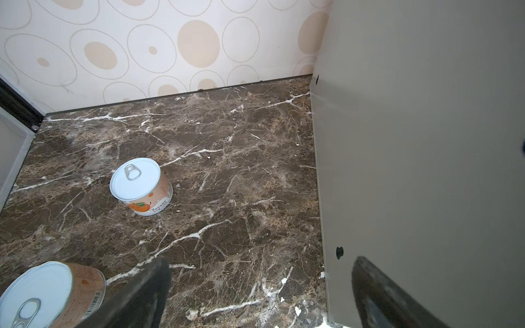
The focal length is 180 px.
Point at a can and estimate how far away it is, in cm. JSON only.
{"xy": [141, 187], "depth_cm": 29.2}
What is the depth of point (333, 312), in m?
0.249
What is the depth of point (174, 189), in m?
0.359
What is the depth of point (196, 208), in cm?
34.1
